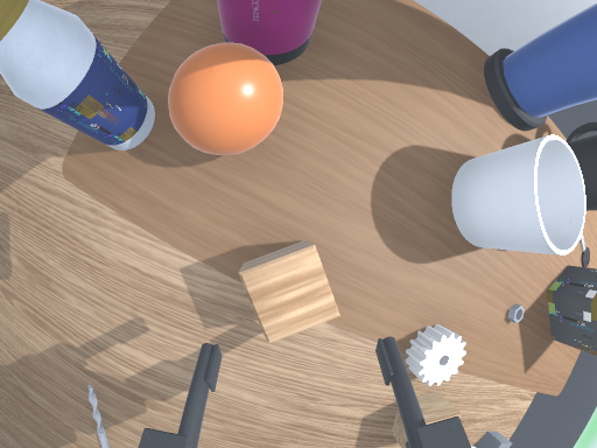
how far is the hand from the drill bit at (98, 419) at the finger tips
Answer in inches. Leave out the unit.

8.4

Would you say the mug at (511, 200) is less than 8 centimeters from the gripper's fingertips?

no

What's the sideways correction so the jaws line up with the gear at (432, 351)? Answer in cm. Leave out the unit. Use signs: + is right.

9.7

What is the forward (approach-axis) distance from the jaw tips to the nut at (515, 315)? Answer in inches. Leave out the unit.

2.1

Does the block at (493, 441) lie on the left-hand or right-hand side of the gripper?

right

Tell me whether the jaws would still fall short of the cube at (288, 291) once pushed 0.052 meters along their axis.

no

